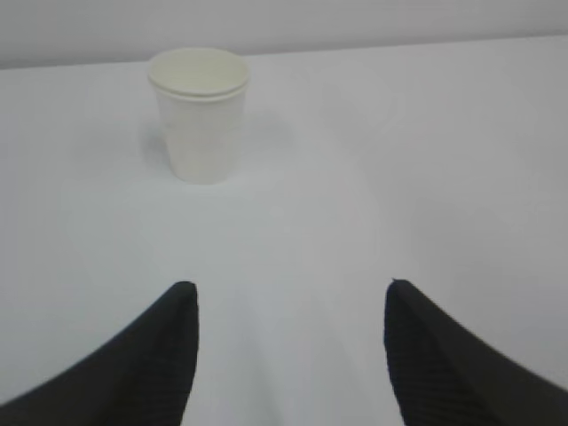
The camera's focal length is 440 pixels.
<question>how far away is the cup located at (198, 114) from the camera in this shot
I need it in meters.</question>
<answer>roughly 0.292 meters</answer>
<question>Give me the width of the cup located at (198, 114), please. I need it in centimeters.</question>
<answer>roughly 5.8 centimeters</answer>
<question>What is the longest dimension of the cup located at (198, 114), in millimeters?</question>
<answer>roughly 101 millimeters</answer>
